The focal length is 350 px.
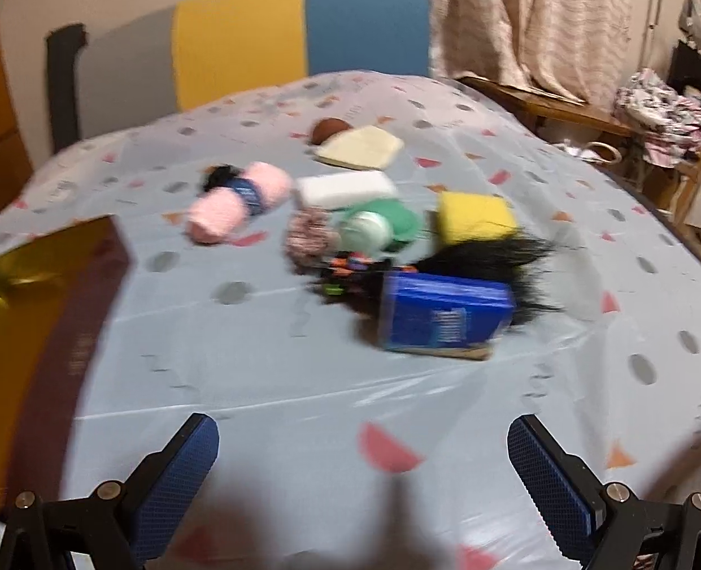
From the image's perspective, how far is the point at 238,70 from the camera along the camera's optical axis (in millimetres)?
822

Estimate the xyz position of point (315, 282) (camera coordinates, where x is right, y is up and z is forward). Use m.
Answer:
(-0.028, 0.002, 0.282)

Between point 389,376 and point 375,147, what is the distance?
1.137 ft

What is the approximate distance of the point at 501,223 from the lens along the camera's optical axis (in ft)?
0.976

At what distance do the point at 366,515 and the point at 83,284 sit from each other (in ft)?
0.810

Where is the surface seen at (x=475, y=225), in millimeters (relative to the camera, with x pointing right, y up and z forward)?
(110, 54, 294)

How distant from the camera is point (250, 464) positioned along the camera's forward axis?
169 mm

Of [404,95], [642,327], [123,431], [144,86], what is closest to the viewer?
[123,431]

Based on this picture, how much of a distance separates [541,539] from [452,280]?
0.165 m

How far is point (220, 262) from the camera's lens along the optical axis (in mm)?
301

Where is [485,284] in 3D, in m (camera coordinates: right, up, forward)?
(0.083, 0.001, 0.204)

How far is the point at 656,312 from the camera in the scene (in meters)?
0.258

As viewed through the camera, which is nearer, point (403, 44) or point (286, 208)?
point (286, 208)

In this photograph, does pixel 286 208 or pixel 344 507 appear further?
pixel 286 208

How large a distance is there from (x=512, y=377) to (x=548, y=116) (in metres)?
0.933

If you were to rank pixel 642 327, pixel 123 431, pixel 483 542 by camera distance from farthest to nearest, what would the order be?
1. pixel 642 327
2. pixel 123 431
3. pixel 483 542

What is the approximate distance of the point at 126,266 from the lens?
27.9 cm

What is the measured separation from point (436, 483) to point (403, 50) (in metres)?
1.077

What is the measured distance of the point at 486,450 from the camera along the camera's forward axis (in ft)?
0.575

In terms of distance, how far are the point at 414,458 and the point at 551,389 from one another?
109mm

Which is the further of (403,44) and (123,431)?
(403,44)

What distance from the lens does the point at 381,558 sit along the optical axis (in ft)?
0.435

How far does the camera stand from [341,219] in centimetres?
34.5
